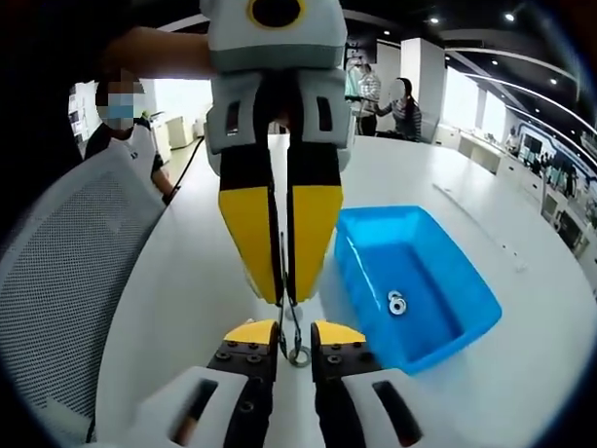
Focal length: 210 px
Seen from the camera, pixel (313, 226) lies at a depth of 79 mm.
From the camera's viewpoint, the closer of pixel (443, 89) and pixel (434, 119) is pixel (434, 119).
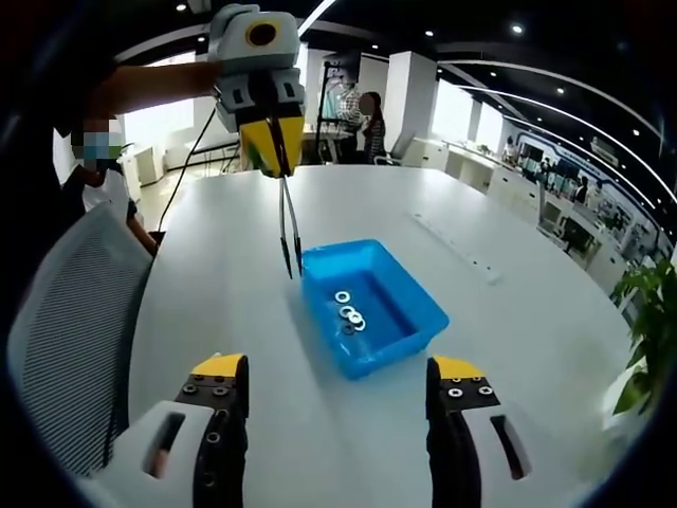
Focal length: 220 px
Seen from the camera, pixel (389, 101) lies at a depth of 3600 mm.
From the camera's viewpoint, the closer of pixel (329, 232) and pixel (236, 345) is pixel (236, 345).
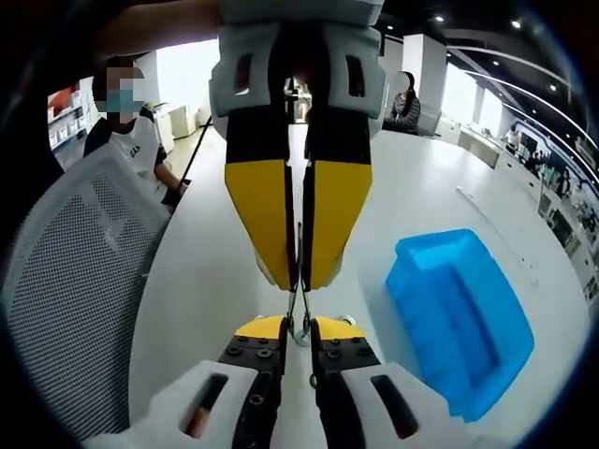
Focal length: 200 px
Seen from the camera, the container located at (459, 318) lies at a depth of 140 mm.
From the camera's viewpoint, the closer of pixel (180, 152) and pixel (455, 160) is pixel (455, 160).
